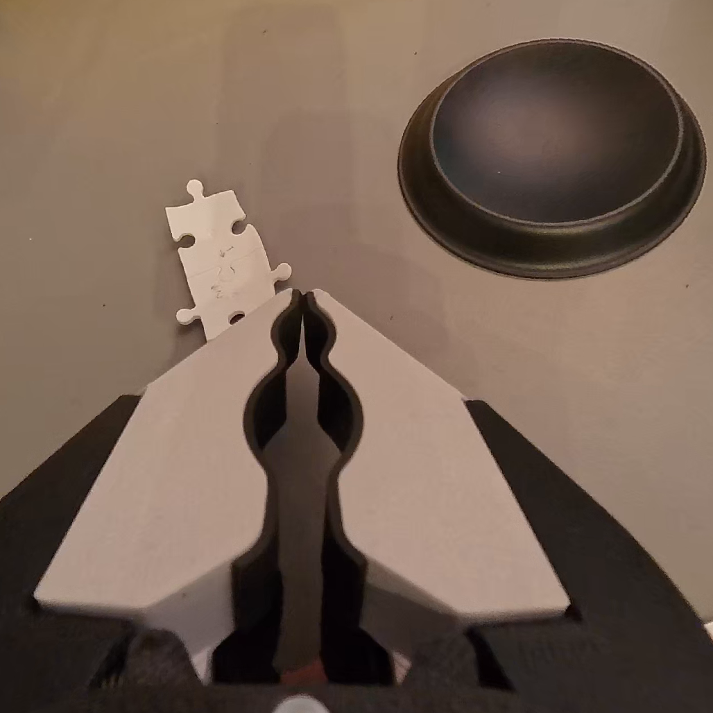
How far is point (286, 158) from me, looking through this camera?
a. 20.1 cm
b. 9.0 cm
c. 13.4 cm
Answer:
a.
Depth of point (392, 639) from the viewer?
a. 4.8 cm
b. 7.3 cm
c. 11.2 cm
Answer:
b.
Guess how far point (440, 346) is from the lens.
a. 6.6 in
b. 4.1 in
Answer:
a.
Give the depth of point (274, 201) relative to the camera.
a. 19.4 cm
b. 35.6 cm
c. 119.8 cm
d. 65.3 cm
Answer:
a.
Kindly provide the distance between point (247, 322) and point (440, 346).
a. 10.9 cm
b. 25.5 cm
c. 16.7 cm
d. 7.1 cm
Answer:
d.
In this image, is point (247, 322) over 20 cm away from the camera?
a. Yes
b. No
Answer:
b.
